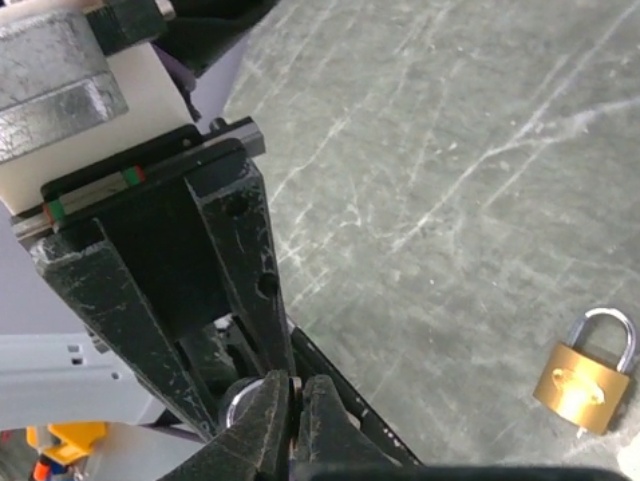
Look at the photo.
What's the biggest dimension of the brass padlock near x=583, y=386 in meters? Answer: 0.072
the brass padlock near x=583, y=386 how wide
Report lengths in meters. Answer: 0.045
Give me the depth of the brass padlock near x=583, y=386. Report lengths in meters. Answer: 0.346
